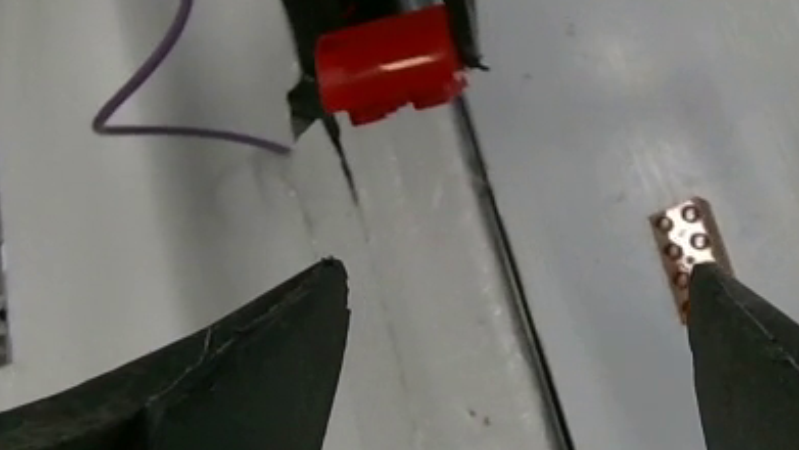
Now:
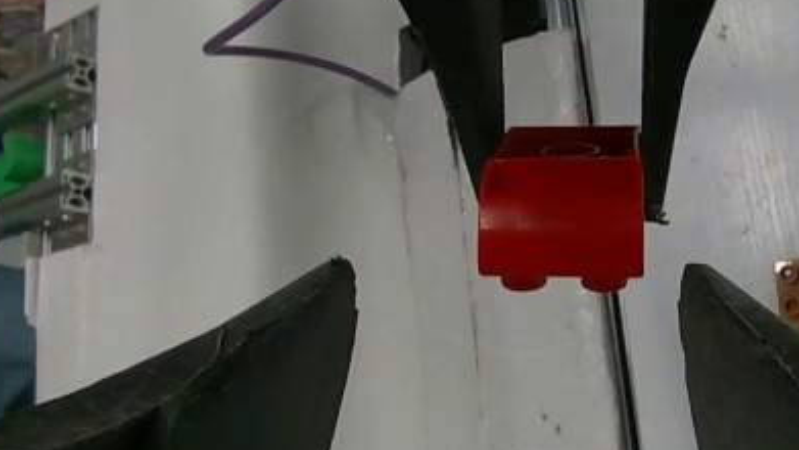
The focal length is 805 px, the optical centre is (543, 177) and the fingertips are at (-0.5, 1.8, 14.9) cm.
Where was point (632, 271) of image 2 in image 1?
[452, 90]
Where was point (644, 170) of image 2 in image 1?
[448, 17]
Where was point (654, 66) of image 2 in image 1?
out of view
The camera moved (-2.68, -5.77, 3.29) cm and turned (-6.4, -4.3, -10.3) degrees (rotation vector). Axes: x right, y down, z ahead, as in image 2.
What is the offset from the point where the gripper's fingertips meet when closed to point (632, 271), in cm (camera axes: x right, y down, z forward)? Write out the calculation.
Match in image 1: (452, 90)
Lens distortion: small
Without the rotation = (452, 90) rotated by (6.4, 4.3, 10.3) degrees = (537, -11)
Disparity in y = -11 − 271 = -282 px
Pixels from centre = -11 − 177 = -188 px
Depth = (focal length × move down − pixels from centre × move ahead) ÷ disparity = (805 × (-5.77) − (-188) × 3.29) ÷ (-282) = (-4644.85 − (-618.52)) ÷ (-282) = -4026.33 ÷ (-282) = 14.3 cm
Right of the camera = (x − centre x) × depth ÷ focal length = (632 − 543) × 14.3 ÷ 805 = 1.6 cm
Down from the camera = (y − centre y) × depth ÷ focal length = (271 − 177) × 14.3 ÷ 805 = 1.7 cm
From the fingertips = (right, down, depth) − fingertips = (1.6, 1.7, 14.3) − (-0.5, 1.8, 14.9) = (2.1, -0.1, -0.6) cm
If I closed now, would that point be between the fingertips? maybe
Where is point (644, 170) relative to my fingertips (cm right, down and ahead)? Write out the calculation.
Match in image 1: (448, 17)
Lens distortion: small
Without the rotation = (448, 17) rotated by (6.4, 4.3, 10.3) degrees = (546, -87)
Disparity in y = -87 − 170 = -257 px
Pixels from centre = -87 − 177 = -264 px
Depth = (focal length × move down − pixels from centre × move ahead) ÷ disparity = (805 × (-5.77) − (-264) × 3.29) ÷ (-257) = (-4644.85 − (-868.56)) ÷ (-257) = -3776.29 ÷ (-257) = 14.7 cm
Right of the camera = (x − centre x) × depth ÷ focal length = (644 − 543) × 14.7 ÷ 805 = 1.8 cm
Down from the camera = (y − centre y) × depth ÷ focal length = (170 − 177) × 14.7 ÷ 805 = -0.1 cm
From the fingertips = (right, down, depth) − fingertips = (1.8, -0.1, 14.7) − (-0.5, 1.8, 14.9) = (2.3, -1.9, -0.2) cm
If I closed now, would that point be between the fingertips? maybe
